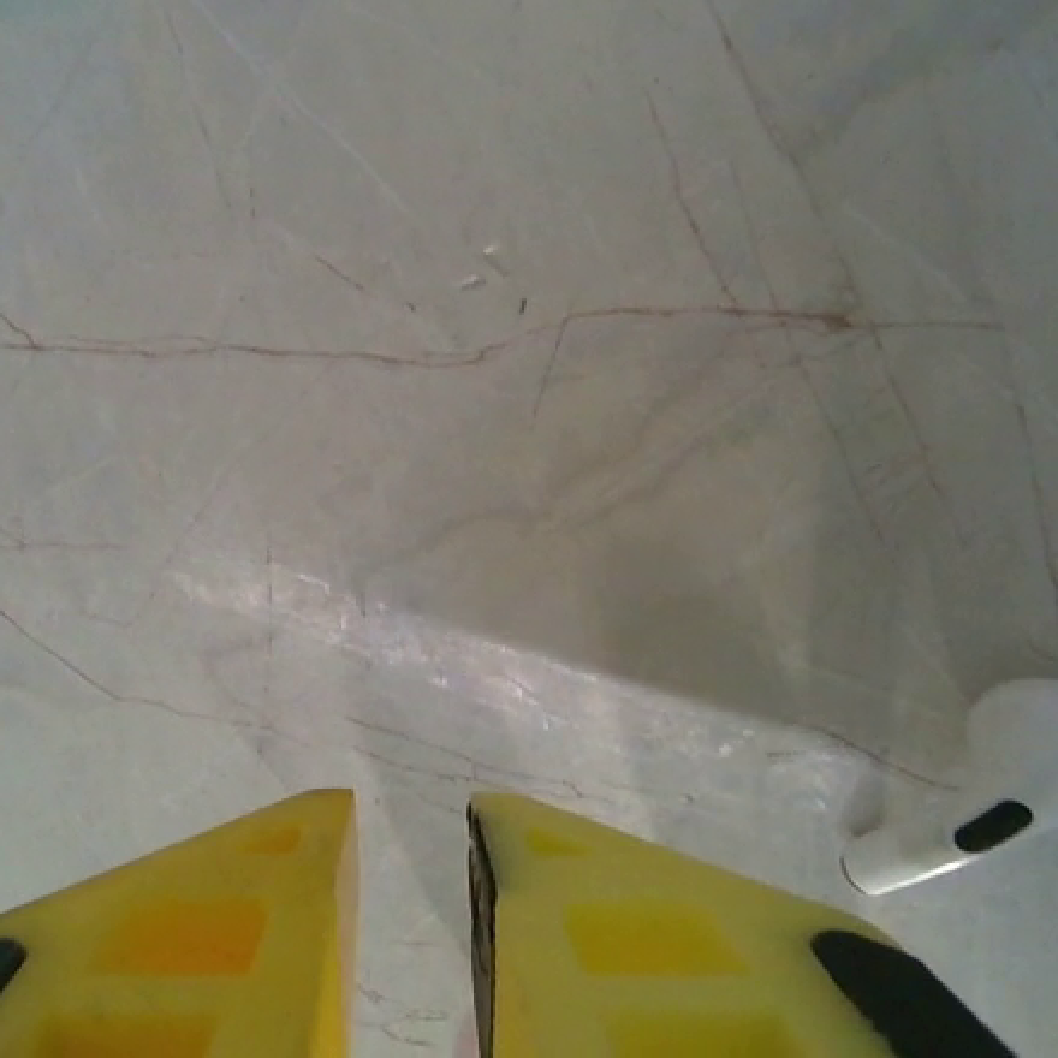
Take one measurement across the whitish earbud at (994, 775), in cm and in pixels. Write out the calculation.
True span: about 1.5 cm
Endpoints: (973, 708), (1016, 840)
Apparent span = sqrt((1016 - 973)^2 + (840 - 708)^2) = 139 px
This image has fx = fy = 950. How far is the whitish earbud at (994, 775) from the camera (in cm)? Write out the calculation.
Depth = focal length * true span / apparent span = 950 * 1.5 / 139 = 10.3 cm
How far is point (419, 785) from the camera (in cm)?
12.4
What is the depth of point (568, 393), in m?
0.10
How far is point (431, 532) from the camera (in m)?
0.11
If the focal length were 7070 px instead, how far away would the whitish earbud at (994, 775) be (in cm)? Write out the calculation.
Depth = focal length * true span / apparent span = 7070 * 1.5 / 139 = 76.3 cm
